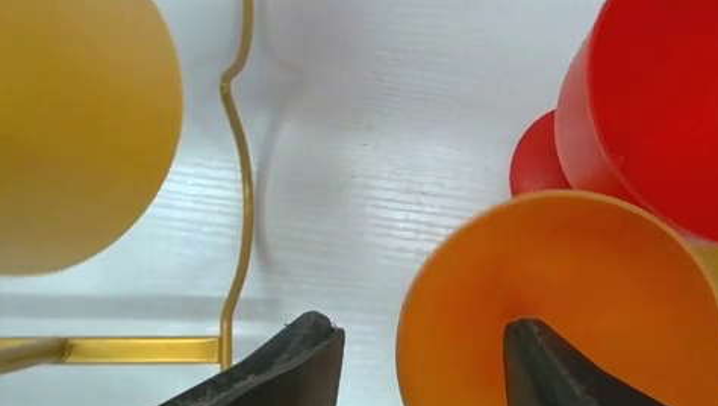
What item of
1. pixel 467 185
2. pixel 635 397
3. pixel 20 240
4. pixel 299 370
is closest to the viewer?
pixel 635 397

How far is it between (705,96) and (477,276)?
3.72 inches

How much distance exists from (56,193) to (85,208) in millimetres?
11

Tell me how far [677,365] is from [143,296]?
0.865 ft

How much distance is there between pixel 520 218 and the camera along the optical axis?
16.3cm

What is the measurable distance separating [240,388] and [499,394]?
0.289ft

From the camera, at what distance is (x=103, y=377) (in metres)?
0.339

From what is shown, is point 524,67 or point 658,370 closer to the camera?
point 658,370

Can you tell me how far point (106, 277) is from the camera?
1.127 feet

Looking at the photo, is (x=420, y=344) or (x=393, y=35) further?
(x=393, y=35)

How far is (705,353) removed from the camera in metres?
0.155

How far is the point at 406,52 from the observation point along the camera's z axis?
1.106ft

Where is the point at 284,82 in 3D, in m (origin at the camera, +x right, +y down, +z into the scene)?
(-0.037, -0.060, 0.343)

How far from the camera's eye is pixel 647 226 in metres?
0.160

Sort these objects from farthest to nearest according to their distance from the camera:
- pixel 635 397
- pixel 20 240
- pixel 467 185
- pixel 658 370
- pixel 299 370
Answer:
pixel 467 185, pixel 658 370, pixel 20 240, pixel 299 370, pixel 635 397

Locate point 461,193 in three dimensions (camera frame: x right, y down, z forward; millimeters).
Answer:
(52, -5, 328)

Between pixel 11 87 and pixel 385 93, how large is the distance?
23.5 centimetres

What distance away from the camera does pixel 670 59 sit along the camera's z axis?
0.185 metres

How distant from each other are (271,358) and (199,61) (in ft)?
0.867

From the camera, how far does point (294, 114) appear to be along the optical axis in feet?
1.118

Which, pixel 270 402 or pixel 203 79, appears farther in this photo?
pixel 203 79

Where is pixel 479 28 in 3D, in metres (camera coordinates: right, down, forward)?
(0.062, -0.089, 0.334)

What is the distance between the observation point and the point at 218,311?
33.6 centimetres
